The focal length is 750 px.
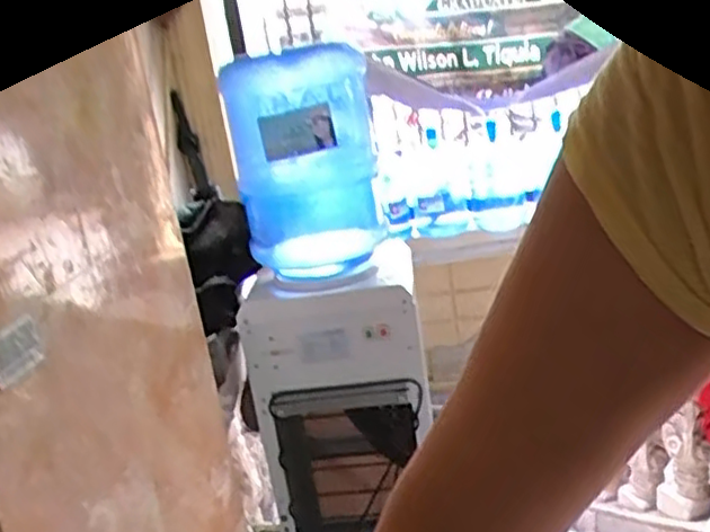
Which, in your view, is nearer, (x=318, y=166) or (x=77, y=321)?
(x=77, y=321)

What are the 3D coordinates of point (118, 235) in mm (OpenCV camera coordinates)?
(-224, -29, 714)

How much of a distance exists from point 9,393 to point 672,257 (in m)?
0.464

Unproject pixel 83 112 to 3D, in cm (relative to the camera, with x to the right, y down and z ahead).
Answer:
(-24.6, -14.0, 68.4)

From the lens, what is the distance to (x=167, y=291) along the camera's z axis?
81.0 centimetres

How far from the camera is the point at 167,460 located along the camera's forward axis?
776 millimetres

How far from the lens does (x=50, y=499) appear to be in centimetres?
56.6

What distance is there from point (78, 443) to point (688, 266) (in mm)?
517

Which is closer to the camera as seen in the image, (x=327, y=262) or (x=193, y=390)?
(x=193, y=390)

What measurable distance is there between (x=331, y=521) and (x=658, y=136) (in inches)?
53.64

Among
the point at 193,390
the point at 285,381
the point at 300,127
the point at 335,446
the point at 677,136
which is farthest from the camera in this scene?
the point at 335,446

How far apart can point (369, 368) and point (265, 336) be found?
197 millimetres

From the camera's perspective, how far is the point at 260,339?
1346 millimetres

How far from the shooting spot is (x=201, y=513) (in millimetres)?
836

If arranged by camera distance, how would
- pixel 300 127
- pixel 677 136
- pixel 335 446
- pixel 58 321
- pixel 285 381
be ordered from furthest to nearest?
pixel 335 446, pixel 285 381, pixel 300 127, pixel 58 321, pixel 677 136

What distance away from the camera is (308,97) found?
4.756 feet

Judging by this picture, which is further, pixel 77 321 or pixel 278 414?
pixel 278 414

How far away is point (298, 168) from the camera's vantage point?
53.30 inches

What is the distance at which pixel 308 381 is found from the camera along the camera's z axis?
134.3 cm

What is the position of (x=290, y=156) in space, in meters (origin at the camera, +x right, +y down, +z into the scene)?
(-0.105, -0.179, 1.225)

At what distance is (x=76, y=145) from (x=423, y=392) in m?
0.818

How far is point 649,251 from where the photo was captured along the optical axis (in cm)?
26.1

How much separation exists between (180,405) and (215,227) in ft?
2.534
